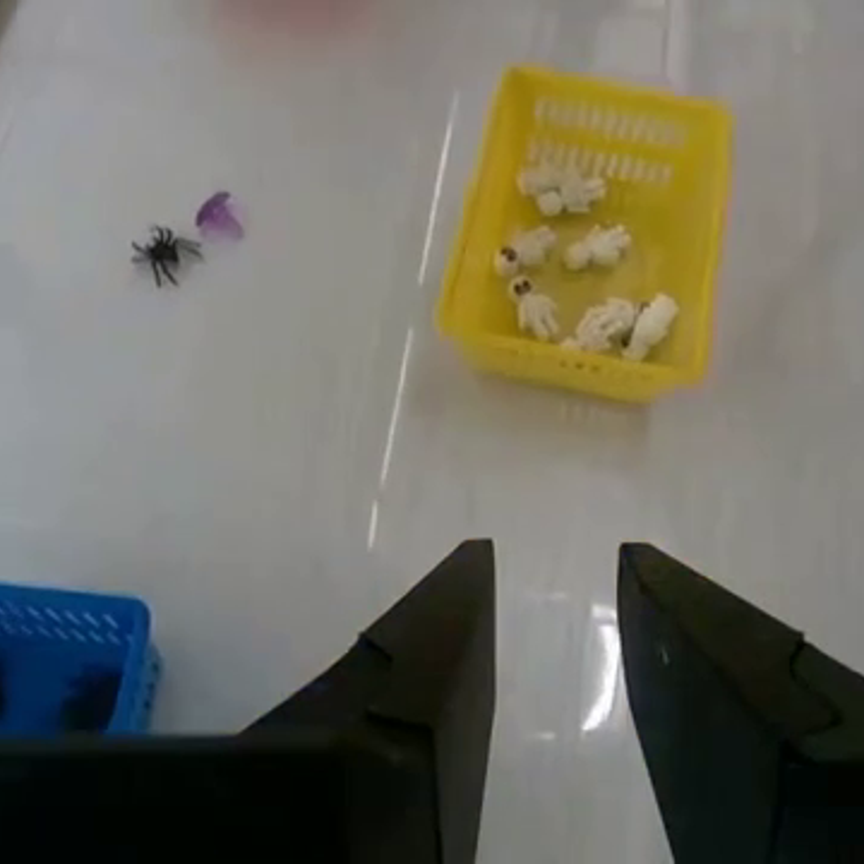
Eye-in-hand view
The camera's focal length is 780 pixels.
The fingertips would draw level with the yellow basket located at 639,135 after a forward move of 315 millimetres.
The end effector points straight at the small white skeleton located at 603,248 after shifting 45 millimetres to the right and 13 millimetres up.
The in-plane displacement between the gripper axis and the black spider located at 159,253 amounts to 175 millimetres to the left and 11 millimetres up.
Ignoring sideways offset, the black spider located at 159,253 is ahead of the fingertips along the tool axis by 296 millimetres.
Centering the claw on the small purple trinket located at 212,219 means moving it 153 millimetres to the left and 26 millimetres up.
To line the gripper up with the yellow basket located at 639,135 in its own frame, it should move 63 millimetres to the right and 66 millimetres up.
